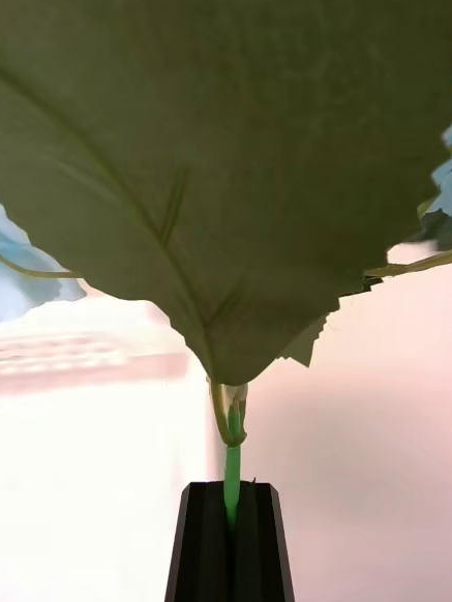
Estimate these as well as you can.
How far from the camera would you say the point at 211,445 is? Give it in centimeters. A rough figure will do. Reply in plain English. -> In this image, the depth of the point at 211,445 is roughly 35 cm.
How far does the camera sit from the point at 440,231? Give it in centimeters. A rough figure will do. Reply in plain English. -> The point at 440,231 has a depth from the camera of 37 cm.
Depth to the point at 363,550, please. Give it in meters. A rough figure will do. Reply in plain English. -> The camera is separated from the point at 363,550 by 0.33 m.
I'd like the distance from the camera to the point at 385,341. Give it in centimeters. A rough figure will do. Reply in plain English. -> Measured from the camera, the point at 385,341 is 36 cm away.
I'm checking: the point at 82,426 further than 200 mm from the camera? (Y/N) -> Y.
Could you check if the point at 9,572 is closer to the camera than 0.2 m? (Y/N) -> N.
